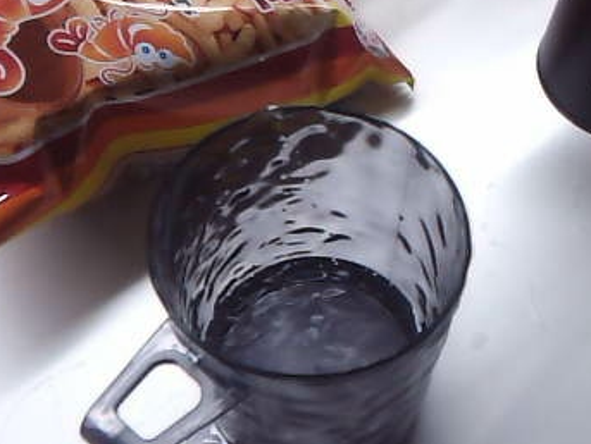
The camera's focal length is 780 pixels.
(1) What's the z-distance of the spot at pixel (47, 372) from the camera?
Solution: about 10.7 inches
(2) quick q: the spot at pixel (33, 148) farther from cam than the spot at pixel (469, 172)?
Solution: no
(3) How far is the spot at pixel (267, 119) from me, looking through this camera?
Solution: about 8.0 inches
